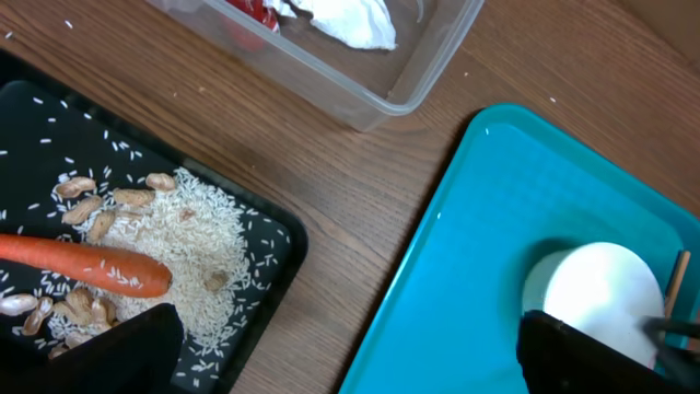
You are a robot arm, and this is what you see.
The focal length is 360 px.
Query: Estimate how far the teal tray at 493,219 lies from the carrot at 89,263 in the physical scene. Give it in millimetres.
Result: Best guess: 337 mm.
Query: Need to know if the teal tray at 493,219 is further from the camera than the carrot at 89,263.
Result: Yes.
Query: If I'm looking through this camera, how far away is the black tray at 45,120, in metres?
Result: I'd say 0.270 m.
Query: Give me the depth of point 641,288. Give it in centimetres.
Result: 32.0 cm, roughly.
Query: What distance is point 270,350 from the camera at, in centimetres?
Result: I'd estimate 29.2 cm.
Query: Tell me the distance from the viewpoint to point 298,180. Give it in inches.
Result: Its depth is about 12.1 in.
